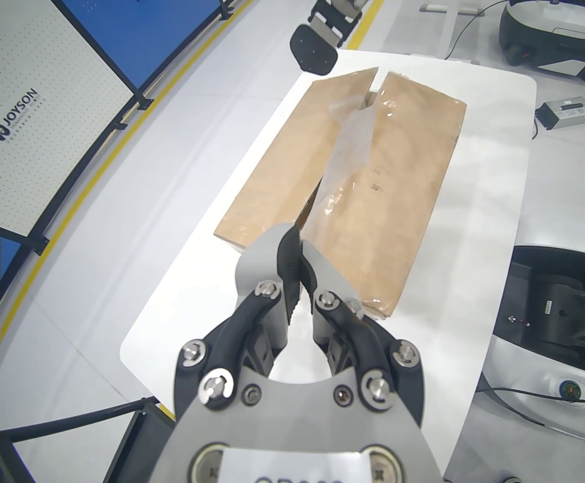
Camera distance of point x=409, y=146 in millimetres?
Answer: 265 millimeters
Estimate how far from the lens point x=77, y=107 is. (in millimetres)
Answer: 1477 millimeters
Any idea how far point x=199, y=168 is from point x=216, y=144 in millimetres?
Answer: 213 millimeters
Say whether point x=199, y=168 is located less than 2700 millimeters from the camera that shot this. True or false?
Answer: true
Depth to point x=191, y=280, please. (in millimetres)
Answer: 458 millimeters
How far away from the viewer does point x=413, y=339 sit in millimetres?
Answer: 336 millimeters
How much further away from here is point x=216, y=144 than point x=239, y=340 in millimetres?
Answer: 1427 millimeters
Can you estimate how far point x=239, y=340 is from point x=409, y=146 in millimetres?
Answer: 291 millimeters
